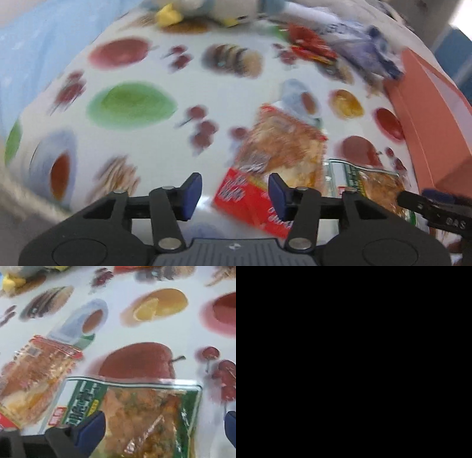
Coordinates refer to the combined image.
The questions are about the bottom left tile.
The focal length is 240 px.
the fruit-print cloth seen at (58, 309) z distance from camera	383 millimeters
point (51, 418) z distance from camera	231 millimeters
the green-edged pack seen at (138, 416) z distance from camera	205 millimeters
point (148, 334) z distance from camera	280 millimeters
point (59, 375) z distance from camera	272 millimeters
